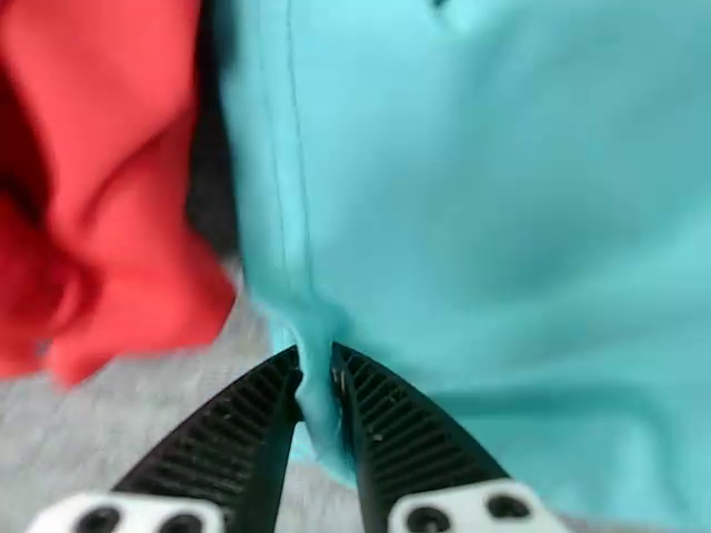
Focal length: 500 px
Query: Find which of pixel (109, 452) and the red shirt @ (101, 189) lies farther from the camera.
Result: pixel (109, 452)
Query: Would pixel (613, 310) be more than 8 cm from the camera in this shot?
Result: yes
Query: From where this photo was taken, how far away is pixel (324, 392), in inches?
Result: 4.6
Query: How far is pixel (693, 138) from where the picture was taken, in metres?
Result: 0.117
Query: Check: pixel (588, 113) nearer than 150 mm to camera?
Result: yes
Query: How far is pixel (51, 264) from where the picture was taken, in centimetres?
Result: 9.6
